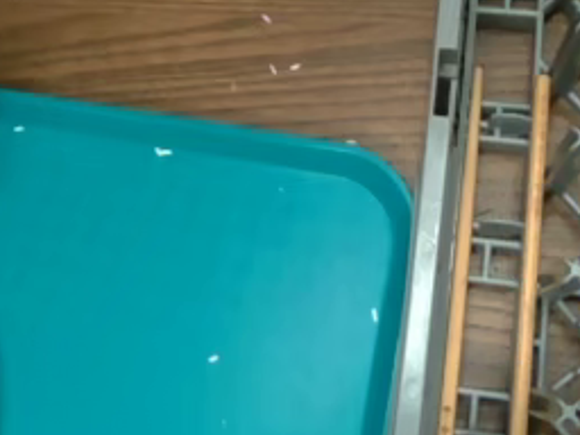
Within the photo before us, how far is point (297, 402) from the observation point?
37.7 centimetres

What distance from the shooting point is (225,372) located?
387 millimetres

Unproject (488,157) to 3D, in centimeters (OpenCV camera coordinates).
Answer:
(10.4, -3.2, 37.9)

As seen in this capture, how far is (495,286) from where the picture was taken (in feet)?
1.184

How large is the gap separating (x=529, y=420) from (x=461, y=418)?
0.032 metres

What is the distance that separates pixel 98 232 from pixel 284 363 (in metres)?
0.127

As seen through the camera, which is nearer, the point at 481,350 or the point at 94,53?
the point at 481,350

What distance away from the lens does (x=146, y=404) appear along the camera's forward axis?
0.391 m

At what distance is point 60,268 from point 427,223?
0.226 meters

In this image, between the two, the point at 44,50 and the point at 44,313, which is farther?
the point at 44,50

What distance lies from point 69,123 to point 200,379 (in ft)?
0.542

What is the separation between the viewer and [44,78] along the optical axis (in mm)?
446

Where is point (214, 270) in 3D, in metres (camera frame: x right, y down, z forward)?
(-0.040, 0.028, 0.398)

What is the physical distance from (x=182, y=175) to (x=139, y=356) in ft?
0.326

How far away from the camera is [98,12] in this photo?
0.448 m

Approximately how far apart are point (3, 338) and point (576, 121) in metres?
0.329

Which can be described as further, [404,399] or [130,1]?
[130,1]

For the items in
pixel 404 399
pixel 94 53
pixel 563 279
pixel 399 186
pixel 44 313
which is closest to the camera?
pixel 404 399

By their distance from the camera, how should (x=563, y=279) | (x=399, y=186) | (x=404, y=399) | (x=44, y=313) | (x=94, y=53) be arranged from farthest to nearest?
(x=94, y=53) > (x=44, y=313) > (x=399, y=186) > (x=563, y=279) > (x=404, y=399)

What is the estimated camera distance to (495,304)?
0.363 metres

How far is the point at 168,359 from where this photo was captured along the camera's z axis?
39.4 cm

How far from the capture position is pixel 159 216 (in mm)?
410

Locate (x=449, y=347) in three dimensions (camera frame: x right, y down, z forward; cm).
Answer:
(7.5, 6.1, 34.9)
